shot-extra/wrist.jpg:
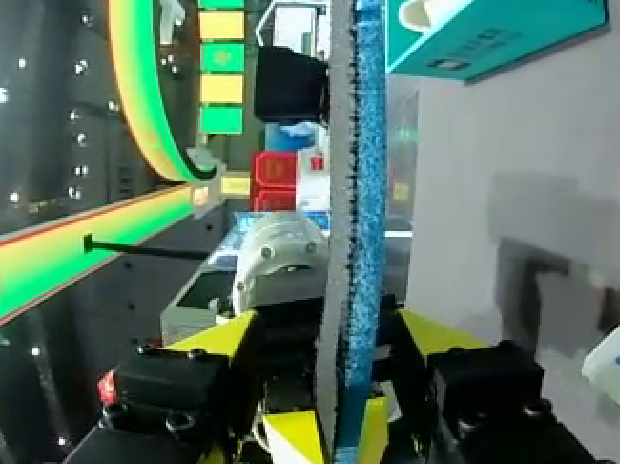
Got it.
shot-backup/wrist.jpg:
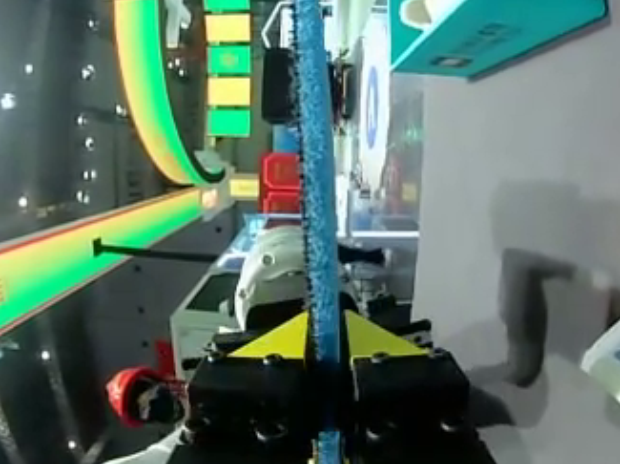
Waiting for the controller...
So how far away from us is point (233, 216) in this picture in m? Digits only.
8.46
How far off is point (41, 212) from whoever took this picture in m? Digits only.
5.58
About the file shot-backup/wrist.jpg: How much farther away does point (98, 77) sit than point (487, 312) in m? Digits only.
5.79
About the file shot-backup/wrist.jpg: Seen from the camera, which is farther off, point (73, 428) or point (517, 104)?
point (73, 428)
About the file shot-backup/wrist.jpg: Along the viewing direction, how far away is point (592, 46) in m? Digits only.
0.29
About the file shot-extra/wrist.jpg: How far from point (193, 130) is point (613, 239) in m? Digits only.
8.22
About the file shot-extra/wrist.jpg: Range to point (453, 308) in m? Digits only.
0.68
